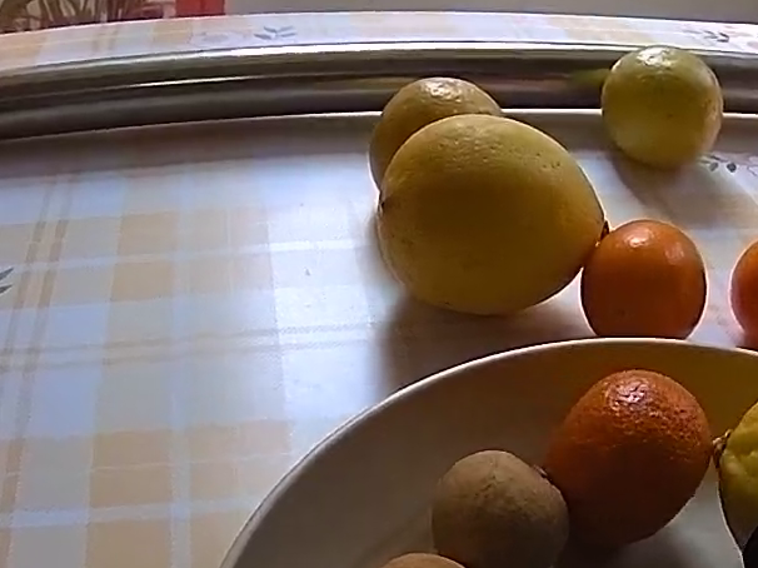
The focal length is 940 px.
Q: If x were measured rightward from the left edge, which of the orange at column 632, row 451 and the image centre would have the higher x, the centre or the object?
A: the object
Q: Which side should I shove the orange at column 632, row 451 from, right or left, so it slides out of the frame across the more distant side edge?
A: right
